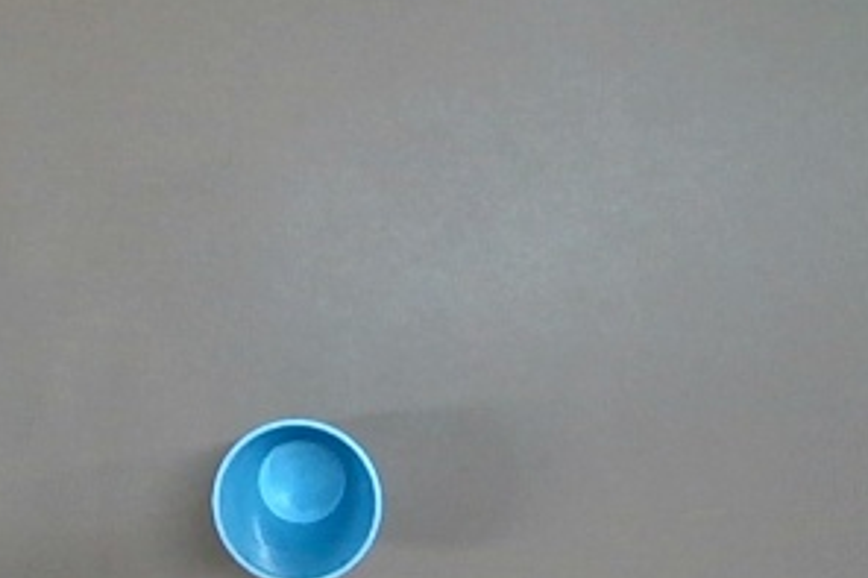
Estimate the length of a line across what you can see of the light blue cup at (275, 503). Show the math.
Real size ≈ 8.9 cm
Endpoints: (212, 503), (382, 503)
Size in the image = 382 − 212 = 170 px
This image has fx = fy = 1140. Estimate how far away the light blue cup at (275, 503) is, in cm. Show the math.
Distance = focal length × real size ÷ size in the image = 1140 × 8.9 ÷ 170 = 59.7 cm
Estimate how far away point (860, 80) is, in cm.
60.3
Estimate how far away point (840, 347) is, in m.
0.61
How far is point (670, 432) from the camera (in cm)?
62.0
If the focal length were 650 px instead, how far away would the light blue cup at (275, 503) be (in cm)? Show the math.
Distance = focal length × real size ÷ size in the image = 650 × 8.9 ÷ 170 = 34.0 cm
